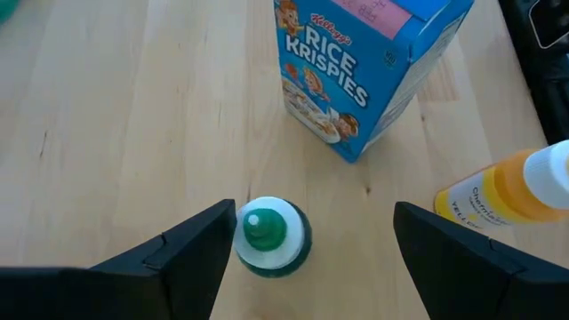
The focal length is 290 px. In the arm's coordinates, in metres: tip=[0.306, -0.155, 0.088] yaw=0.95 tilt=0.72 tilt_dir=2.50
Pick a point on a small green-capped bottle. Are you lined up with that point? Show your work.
Small green-capped bottle: at (269, 236)
Spot straight below the gripper: (300, 241)
Gap right in the picture ≈ -0.017 m
Gap up in the picture ≈ -0.009 m
Picture right, in the arm's axes = (cos(yaw), sin(yaw)) = (cos(0.95), sin(0.95)) = (0.582, 0.813)
Picture up, in the arm's axes = (-sin(yaw), cos(yaw)) = (-0.813, 0.582)
Move = gap right × picture right + gap up × picture up = -0.017 × (0.582, 0.813) + (-0.009) × (-0.813, 0.582) = (-0.003, -0.019) m
Goal = tip + move = (0.306, -0.155) + (-0.003, -0.019) = (0.303, -0.174) m
Distance to move = √((-0.003)² + (-0.019)²) = 0.019 m
Lined up (within 0.02 m)? 0.019 < 0.02, so yes
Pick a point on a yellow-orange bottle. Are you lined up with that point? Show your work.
Yellow-orange bottle: at (507, 192)
Spot straight below the gripper: (300, 241)
Gap right in the picture ≈ 0.096 m
Gap up in the picture ≈ 0.014 m
Picture right, in the arm's axes = (cos(yaw), sin(yaw)) = (cos(0.95), sin(0.95)) = (0.582, 0.813)
Picture up, in the arm's axes = (-sin(yaw), cos(yaw)) = (-0.813, 0.582)
Move = gap right × picture right + gap up × picture up = 0.096 × (0.582, 0.813) + 0.014 × (-0.813, 0.582) = (0.044, 0.086) m
Goal = tip + move = (0.306, -0.155) + (0.044, 0.086) = (0.350, -0.069) m
Distance to move = √(0.044² + 0.086²) = 0.097 m
Lined up (within 0.02 m)? 0.097 ≥ 0.02, so no
